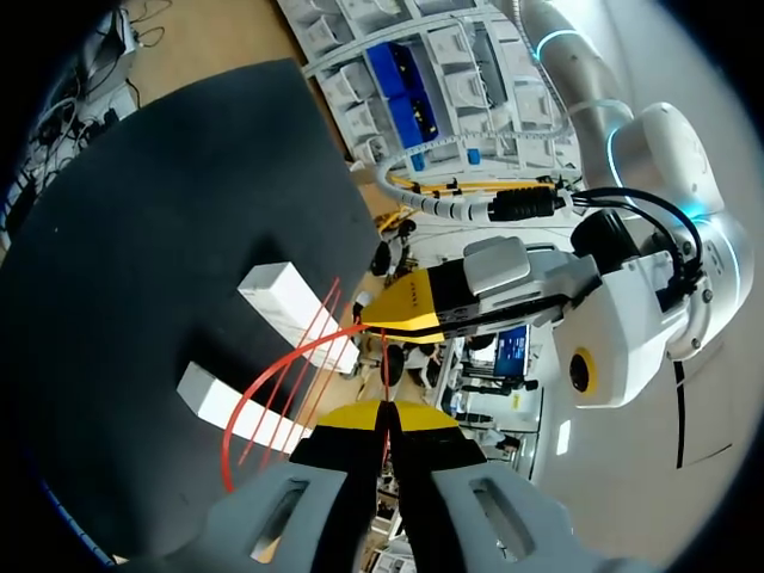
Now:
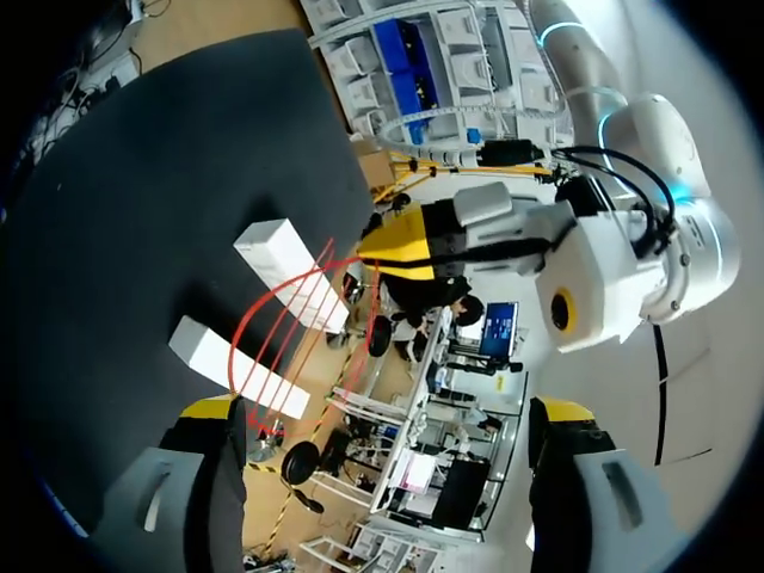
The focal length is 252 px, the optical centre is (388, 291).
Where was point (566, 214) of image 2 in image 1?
[589, 271]
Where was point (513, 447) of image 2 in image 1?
[533, 463]
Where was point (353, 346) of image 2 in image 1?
[366, 376]
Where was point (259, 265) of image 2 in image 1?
[265, 309]
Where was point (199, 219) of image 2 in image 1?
[201, 263]
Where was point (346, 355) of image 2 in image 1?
[359, 384]
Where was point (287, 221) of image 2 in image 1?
[290, 264]
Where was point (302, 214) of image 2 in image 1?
[306, 252]
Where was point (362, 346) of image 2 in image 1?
[375, 376]
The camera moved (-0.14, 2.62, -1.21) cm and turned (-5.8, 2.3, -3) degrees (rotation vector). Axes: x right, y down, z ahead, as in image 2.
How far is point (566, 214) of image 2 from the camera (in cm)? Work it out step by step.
Match in image 1: (589, 271)
Lens distortion: too large to triangulate
Depth by eye ~ 10.3 cm
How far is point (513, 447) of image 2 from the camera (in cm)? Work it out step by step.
Match in image 1: (533, 463)
Lens distortion: too large to triangulate
Depth by eye ~ 442.8 cm
